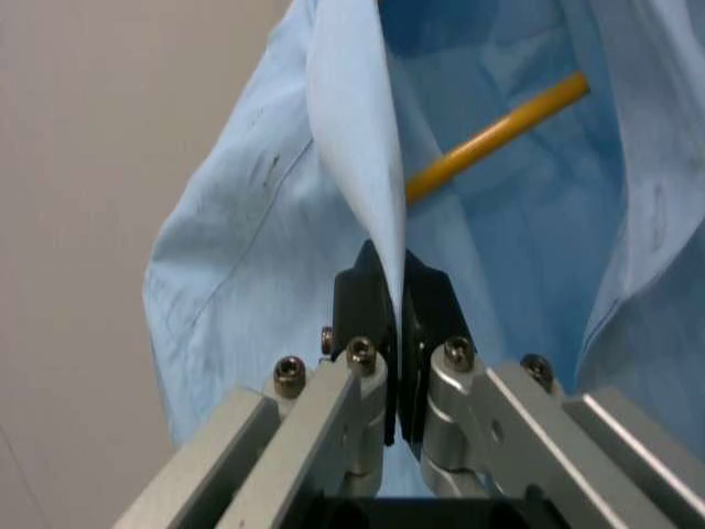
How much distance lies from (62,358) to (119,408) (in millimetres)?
79

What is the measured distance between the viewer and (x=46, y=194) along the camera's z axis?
457mm

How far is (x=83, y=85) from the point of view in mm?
500

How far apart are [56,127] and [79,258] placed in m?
0.140

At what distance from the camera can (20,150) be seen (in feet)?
1.487

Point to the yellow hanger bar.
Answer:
(497,135)

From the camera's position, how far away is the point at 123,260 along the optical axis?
486mm

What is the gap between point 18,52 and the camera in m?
0.468

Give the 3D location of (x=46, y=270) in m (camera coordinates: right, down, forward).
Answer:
(-0.377, 0.004, 0.442)

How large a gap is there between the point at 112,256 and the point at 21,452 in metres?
0.191

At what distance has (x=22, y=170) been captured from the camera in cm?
45.0

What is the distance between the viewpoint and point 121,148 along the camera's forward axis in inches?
20.14

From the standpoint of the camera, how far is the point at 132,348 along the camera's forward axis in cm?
47.0

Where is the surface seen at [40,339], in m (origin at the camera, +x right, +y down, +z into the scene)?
(-0.370, 0.066, 0.425)

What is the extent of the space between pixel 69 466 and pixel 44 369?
0.091 m
